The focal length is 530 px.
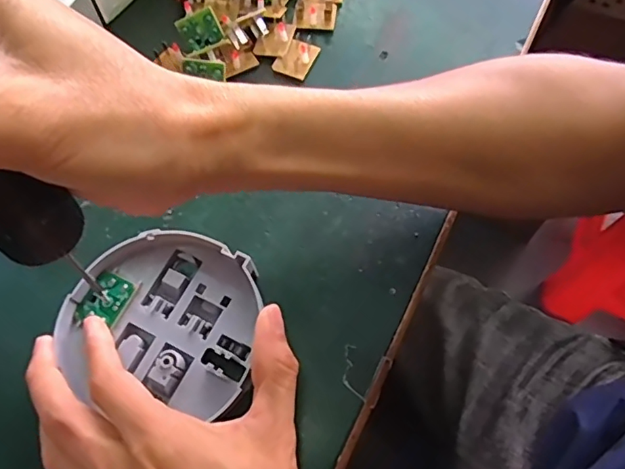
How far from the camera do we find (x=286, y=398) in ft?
0.79

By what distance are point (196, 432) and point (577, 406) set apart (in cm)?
34.5

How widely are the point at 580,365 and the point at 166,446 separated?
0.40 meters

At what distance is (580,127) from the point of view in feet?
0.78

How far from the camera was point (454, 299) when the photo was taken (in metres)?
0.54

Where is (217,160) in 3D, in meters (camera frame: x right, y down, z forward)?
(-0.033, -0.026, 0.184)

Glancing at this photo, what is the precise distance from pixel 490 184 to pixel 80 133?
17.6 centimetres

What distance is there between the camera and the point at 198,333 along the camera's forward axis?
0.894 feet

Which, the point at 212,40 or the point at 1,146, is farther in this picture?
the point at 212,40

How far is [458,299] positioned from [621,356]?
15.2 centimetres

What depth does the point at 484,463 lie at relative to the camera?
441mm

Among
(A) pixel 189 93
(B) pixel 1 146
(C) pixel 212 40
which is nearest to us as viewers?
(B) pixel 1 146

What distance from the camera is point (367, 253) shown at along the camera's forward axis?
305 mm

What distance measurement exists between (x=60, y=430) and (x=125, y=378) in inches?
1.30

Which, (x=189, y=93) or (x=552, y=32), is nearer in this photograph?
(x=189, y=93)

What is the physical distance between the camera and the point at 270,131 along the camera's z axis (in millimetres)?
192

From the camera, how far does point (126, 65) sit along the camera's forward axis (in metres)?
0.16

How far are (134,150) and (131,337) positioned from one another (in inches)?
5.70

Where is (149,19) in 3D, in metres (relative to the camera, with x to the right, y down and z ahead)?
(-0.122, -0.161, 0.394)

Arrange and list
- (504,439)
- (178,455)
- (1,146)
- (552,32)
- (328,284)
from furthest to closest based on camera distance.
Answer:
(552,32), (504,439), (328,284), (178,455), (1,146)

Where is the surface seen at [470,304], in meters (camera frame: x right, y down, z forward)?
(0.159, 0.071, 0.532)

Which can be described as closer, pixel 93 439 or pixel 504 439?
pixel 93 439

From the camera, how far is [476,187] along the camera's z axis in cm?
24.4
